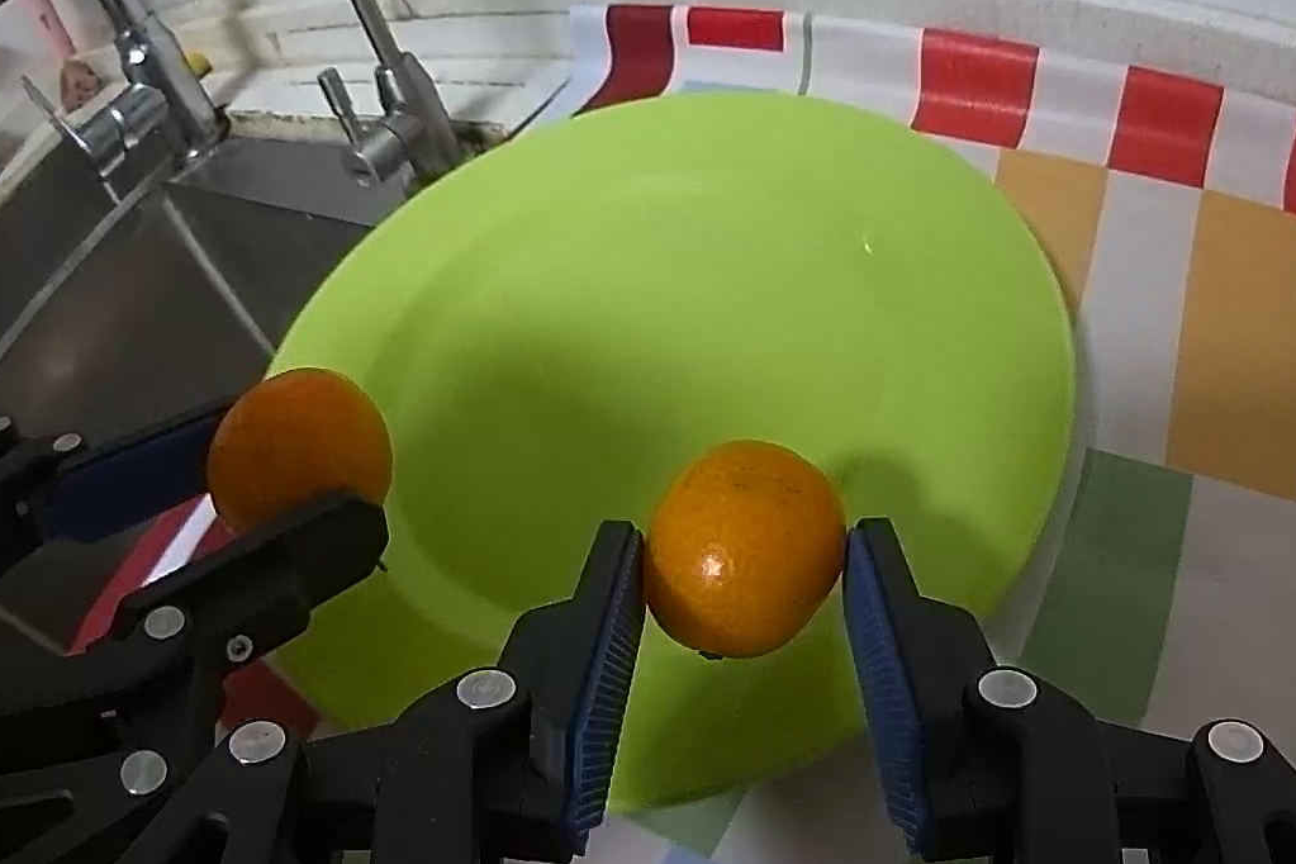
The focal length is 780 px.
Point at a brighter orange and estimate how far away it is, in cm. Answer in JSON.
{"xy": [745, 560], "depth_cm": 10.8}
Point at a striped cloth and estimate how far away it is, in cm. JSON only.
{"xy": [1238, 246], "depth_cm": 20.0}
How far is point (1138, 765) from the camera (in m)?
0.07
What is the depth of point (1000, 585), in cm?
13.2
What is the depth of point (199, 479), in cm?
13.6
